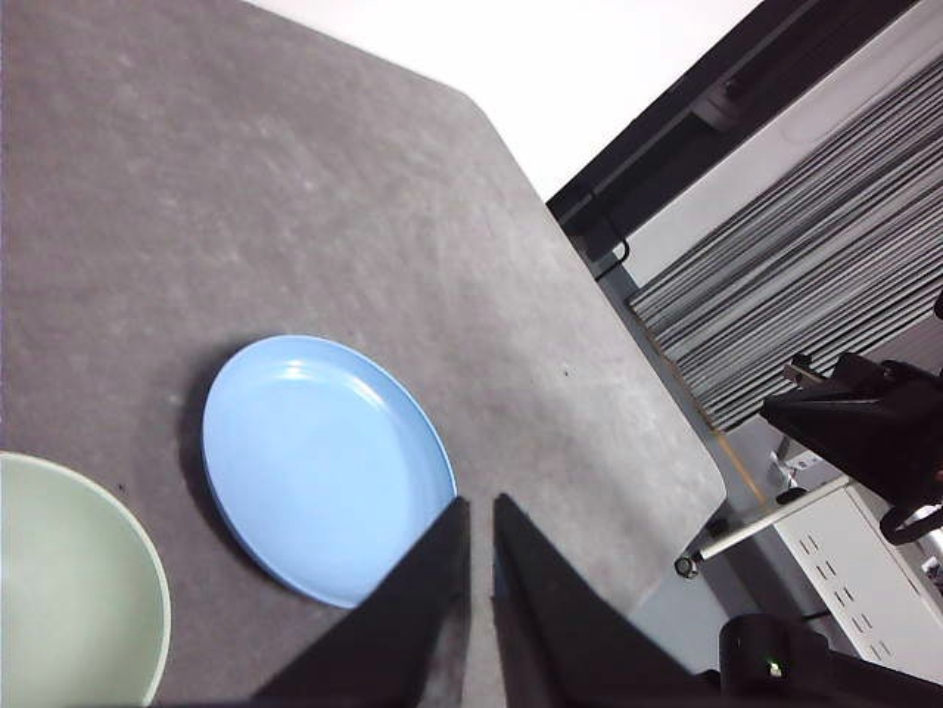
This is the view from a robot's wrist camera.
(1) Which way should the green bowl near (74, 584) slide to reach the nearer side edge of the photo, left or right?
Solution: Left.
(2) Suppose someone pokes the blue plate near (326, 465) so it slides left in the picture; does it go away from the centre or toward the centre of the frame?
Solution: Away from the centre.
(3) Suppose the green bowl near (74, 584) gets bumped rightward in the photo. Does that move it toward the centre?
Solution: Yes.
